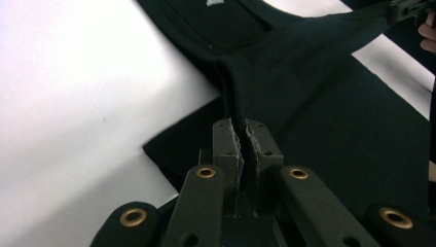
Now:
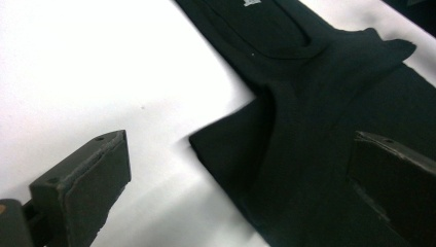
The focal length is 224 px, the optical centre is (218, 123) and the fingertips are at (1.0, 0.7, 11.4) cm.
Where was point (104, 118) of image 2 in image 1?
[63, 133]
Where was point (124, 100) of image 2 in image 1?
[86, 112]
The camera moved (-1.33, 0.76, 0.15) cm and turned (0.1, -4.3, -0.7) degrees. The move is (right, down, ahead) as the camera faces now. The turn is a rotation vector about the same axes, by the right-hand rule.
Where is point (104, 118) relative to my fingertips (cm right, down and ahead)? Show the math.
In image 1: (63, 133)
Lens distortion: small, but the shift is too small to rely on once the turn is undone
Depth by eye ≈ 14.1 cm
Right of the camera = (x - centre x) × depth / focal length = (104 - 218) × 14.1 / 224 = -7.2 cm
Down from the camera = (y - centre y) × depth / focal length = (118 - 123) × 14.1 / 224 = -0.3 cm
Offset = (right, down, depth) - fingertips = (-7.2, -0.3, 14.1) - (1.0, 0.7, 11.4) = (-8.2, -1.0, 2.7) cm
Between the fingers? no
